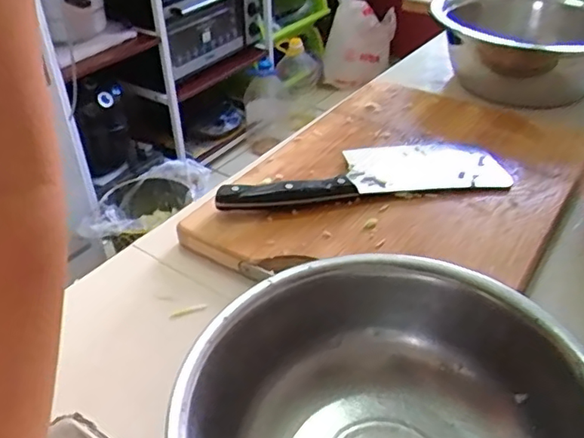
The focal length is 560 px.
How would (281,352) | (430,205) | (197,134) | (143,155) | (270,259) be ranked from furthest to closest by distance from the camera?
(197,134) > (143,155) > (430,205) > (270,259) > (281,352)

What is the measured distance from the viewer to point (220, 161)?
201.9 centimetres

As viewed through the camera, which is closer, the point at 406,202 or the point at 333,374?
the point at 333,374

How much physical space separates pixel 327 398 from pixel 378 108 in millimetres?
409

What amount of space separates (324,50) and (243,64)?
0.561m

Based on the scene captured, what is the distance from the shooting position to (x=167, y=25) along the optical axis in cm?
171.5

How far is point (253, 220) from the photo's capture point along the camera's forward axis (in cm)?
50.1

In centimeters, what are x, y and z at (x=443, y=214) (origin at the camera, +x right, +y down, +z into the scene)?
(13.5, -0.4, 50.5)

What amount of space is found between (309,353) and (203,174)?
148.2 centimetres

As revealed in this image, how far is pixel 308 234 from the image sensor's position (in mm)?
486

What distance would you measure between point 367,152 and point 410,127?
0.094 metres

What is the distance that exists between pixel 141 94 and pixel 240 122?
16.17 inches

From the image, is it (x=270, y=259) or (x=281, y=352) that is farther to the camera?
(x=270, y=259)

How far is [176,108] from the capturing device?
1811mm

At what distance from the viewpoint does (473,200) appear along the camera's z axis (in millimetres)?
522

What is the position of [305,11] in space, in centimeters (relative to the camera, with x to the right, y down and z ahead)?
(5.6, -88.4, 240.6)

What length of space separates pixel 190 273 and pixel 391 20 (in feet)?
7.536

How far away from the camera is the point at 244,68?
2.048m

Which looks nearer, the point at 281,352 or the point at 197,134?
the point at 281,352

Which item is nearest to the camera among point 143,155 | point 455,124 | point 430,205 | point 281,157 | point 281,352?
point 281,352

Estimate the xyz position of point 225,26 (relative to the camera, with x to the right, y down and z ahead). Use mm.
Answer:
(-244, -711, 2086)

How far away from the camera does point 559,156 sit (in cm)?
63.8

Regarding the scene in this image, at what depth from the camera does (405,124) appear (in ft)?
2.132
